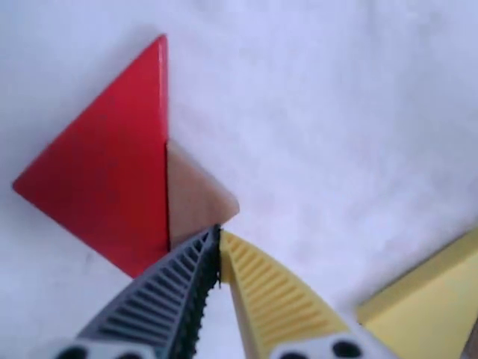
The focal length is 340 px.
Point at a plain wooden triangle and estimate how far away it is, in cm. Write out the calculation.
Position in the image: (196, 196)
Edge pixels: (168, 194), (230, 192)
Apparent size = √((230 - 168)² + (194 - 192)²) = 62 px
Physical size ≈ 2.0 cm
Depth = focal length × physical size / apparent size = 340 × 2.0 / 62 = 11.0 cm
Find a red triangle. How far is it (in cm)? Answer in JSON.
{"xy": [105, 172], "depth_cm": 10.6}
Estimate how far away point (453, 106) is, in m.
0.102
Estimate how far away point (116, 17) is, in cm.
9.0
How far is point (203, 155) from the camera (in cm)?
10.9
